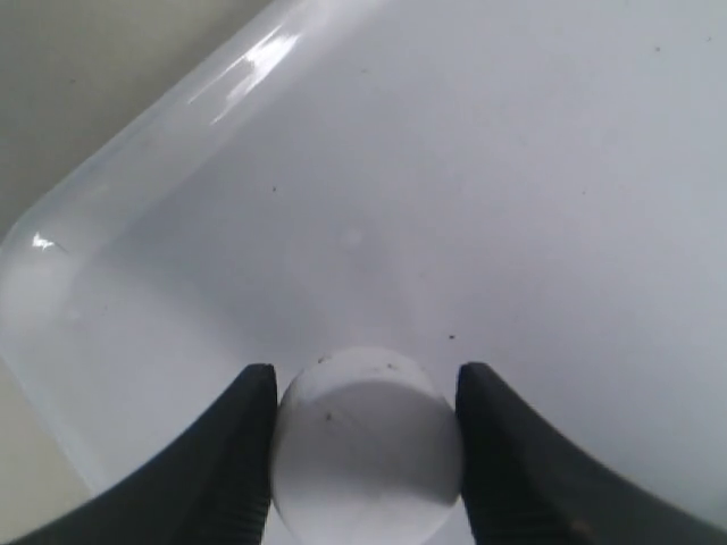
depth of the surface at (362, 256) - 16.2cm.
camera depth of the surface at (520, 263) - 15.4cm.
camera-to-surface at (231, 224) distance - 17.0cm.
